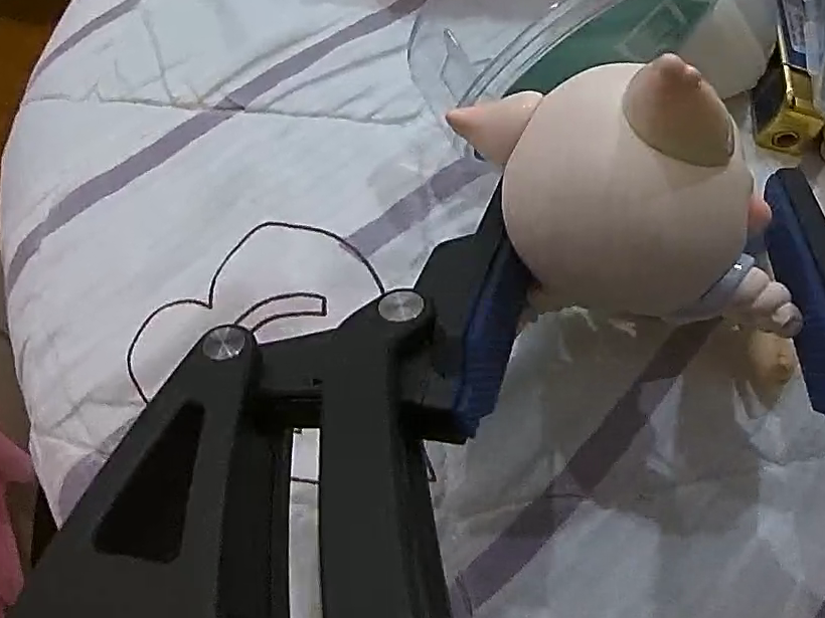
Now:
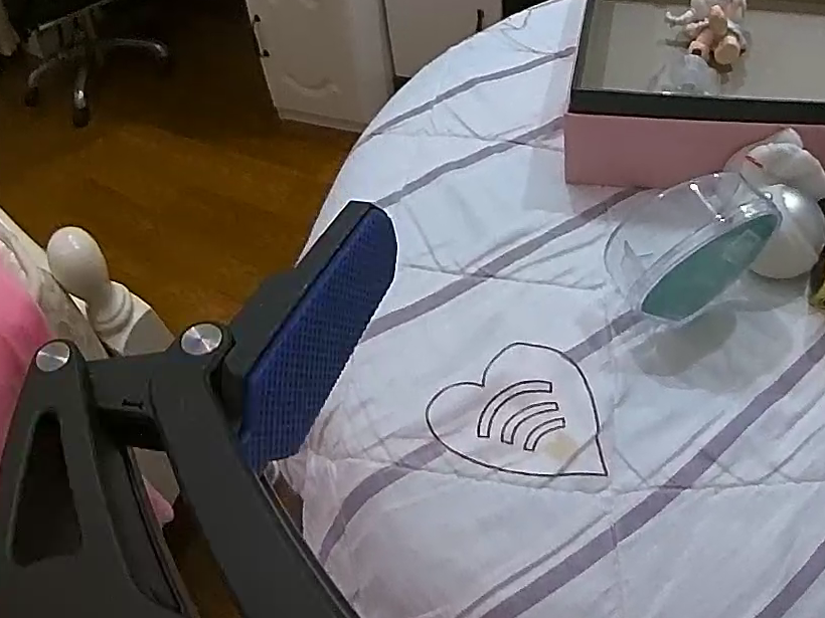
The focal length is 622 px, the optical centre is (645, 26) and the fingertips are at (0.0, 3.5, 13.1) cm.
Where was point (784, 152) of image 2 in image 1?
out of view
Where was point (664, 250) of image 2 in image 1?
[511, 43]
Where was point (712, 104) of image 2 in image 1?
out of view
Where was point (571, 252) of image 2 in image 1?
[370, 63]
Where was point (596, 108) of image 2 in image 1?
out of view
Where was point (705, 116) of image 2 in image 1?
out of view
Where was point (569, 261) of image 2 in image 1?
[366, 78]
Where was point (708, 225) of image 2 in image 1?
out of view
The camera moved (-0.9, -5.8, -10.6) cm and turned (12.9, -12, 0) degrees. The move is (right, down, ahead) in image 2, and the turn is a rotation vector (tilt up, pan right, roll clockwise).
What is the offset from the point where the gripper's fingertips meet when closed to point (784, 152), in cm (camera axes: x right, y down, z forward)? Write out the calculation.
Same point in image 1: out of view, so can't triangulate
Depth ≈ 29.0 cm
Right of the camera ≈ 6.7 cm
Down from the camera ≈ 6.1 cm
From the fingertips = (right, down, depth) − fingertips = (6.7, 6.1, 29.0) − (0.0, 3.5, 13.1) = (6.7, 2.6, 15.9) cm
If I closed now, would that point be between the fingertips? no
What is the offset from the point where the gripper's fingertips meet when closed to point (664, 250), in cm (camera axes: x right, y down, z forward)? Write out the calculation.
Same point in image 1: (511, 43)
Lens distortion: too large to triangulate
Depth ≈ 23.8 cm
Right of the camera ≈ 0.8 cm
Down from the camera ≈ 9.0 cm
From the fingertips = (right, down, depth) − fingertips = (0.8, 9.0, 23.8) − (0.0, 3.5, 13.1) = (0.8, 5.5, 10.7) cm
If I closed now, would that point be between the fingertips? no
